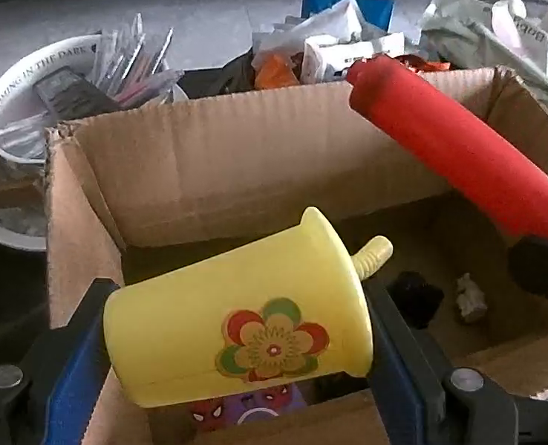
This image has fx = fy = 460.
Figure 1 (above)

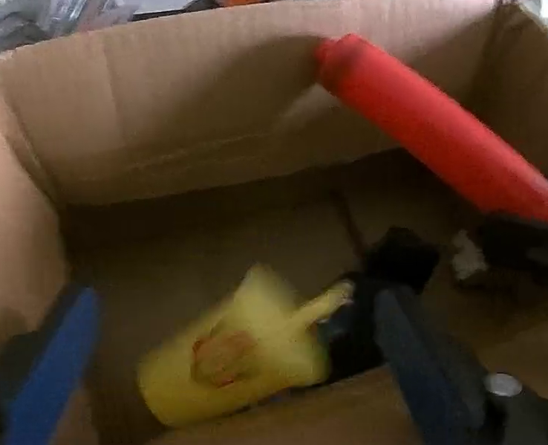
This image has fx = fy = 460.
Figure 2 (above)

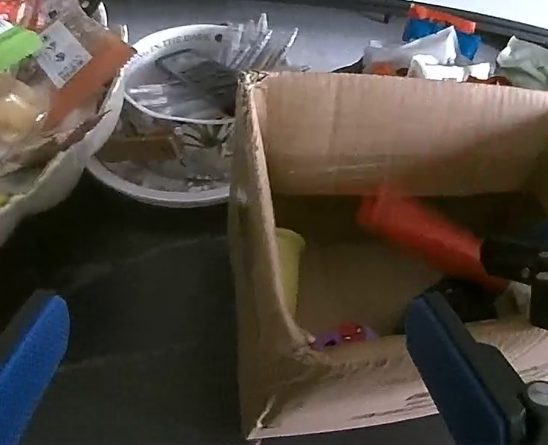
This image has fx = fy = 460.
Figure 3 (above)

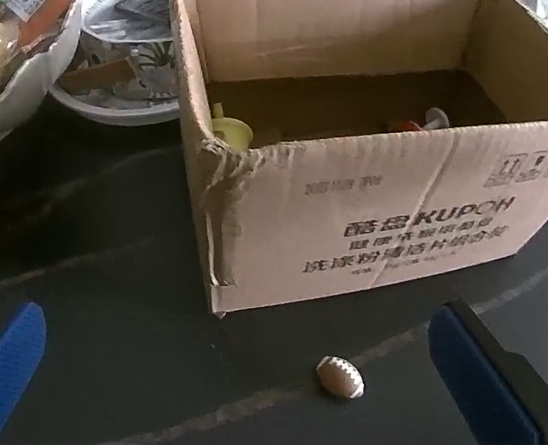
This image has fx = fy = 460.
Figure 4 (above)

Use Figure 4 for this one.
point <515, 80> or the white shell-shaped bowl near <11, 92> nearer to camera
the white shell-shaped bowl near <11, 92>
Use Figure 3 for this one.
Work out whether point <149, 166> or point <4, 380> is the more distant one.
point <149, 166>
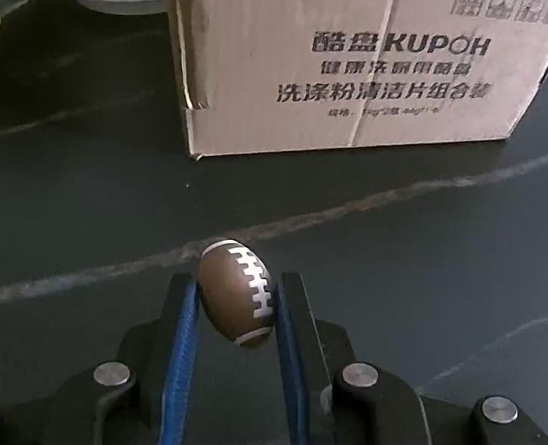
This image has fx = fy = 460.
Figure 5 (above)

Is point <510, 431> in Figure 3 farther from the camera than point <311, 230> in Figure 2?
no
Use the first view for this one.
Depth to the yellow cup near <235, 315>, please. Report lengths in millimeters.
93 mm
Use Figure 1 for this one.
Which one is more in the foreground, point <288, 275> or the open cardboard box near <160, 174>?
point <288, 275>
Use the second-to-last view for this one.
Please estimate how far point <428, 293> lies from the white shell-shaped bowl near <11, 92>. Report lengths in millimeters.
300 mm
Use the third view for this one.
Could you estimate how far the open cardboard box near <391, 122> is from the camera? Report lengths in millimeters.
246 mm
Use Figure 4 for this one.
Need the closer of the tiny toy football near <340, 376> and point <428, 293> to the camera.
the tiny toy football near <340, 376>
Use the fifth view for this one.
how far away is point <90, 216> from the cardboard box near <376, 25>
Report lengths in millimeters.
191 mm
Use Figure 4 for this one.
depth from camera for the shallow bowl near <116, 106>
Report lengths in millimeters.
370 mm
